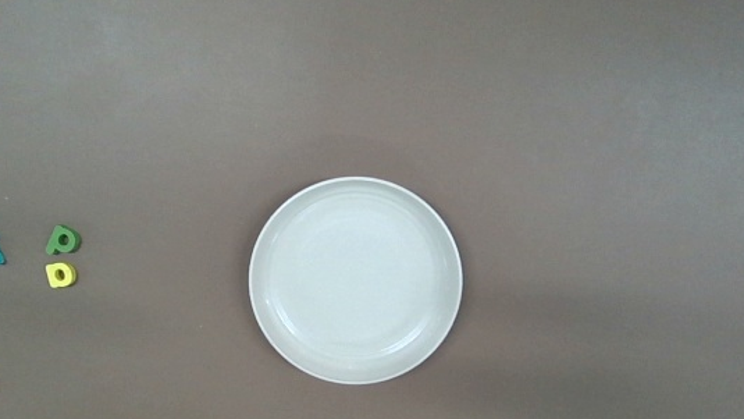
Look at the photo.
Query: Say the depth of the plate at (356, 273). Answer in cm. Just the number.
Result: 52.0
Query: Is the breadth of the plate at (356, 273) smaller than 30 cm? (yes/no)
Result: Yes
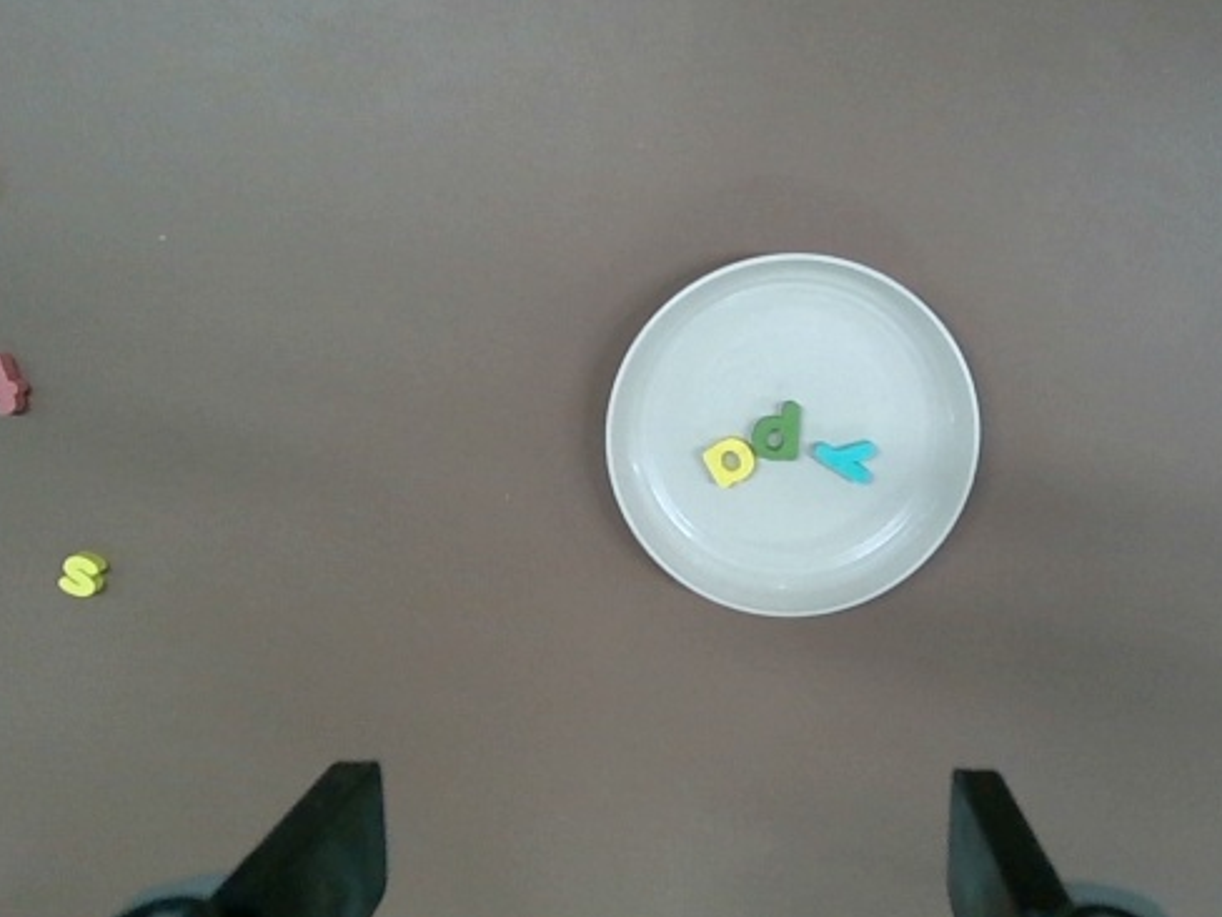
Query: Say the depth of the plate. Answer in cm. Just the number.
Result: 52.1
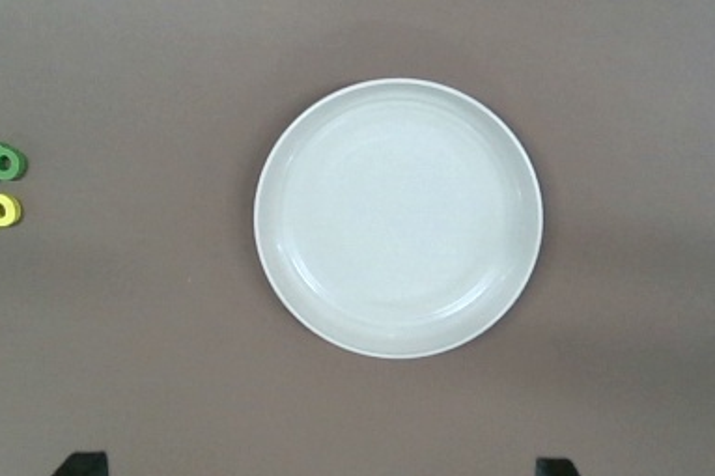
Query: Say the depth of the plate at (398, 196). Answer in cm. Just the number.
Result: 51.5
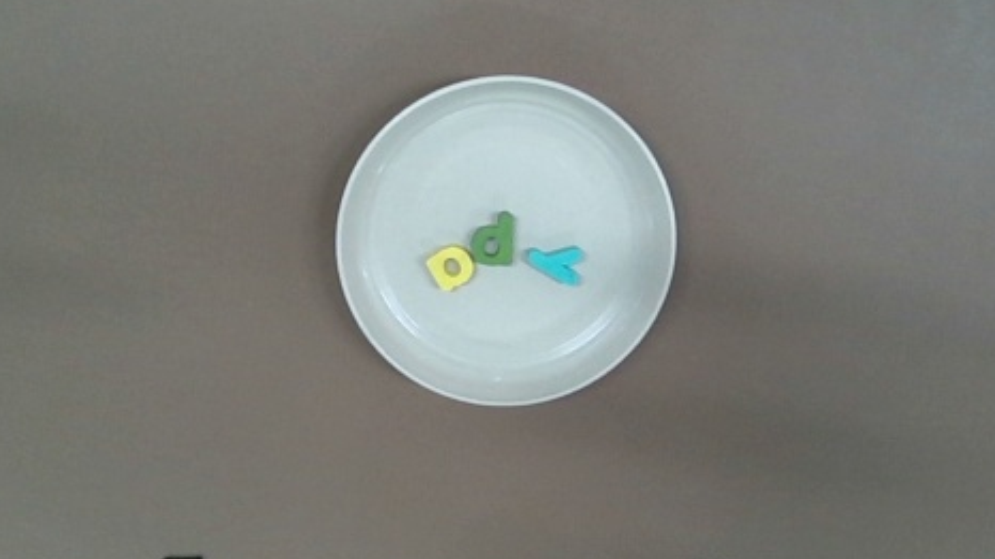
Query: Say the depth of the plate. Answer in cm. Just the number.
Result: 48.8
